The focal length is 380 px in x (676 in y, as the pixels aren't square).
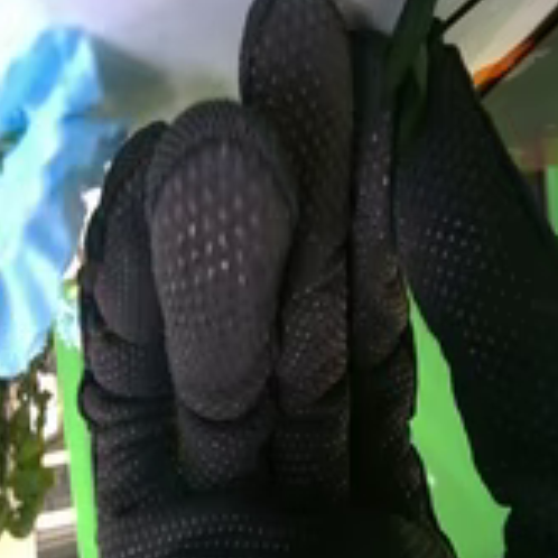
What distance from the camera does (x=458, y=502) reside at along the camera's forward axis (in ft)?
3.756

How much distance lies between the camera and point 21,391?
8.425ft

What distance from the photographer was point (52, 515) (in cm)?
382.4

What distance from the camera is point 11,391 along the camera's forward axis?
254.6 centimetres

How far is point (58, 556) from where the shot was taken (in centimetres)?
385.6

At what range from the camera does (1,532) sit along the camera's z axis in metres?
2.459

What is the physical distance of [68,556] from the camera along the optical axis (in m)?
3.870

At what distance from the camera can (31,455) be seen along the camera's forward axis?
2539mm
